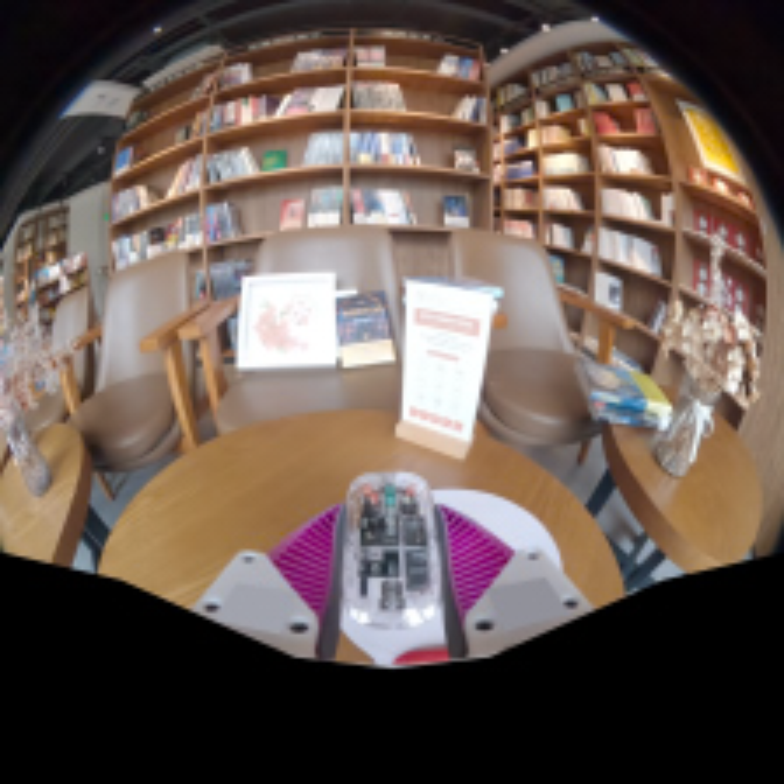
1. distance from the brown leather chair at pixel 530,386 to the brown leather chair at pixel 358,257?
65.6 centimetres.
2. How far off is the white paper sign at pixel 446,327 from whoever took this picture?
35.1 centimetres.
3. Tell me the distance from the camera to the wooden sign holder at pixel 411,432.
43.7 centimetres.
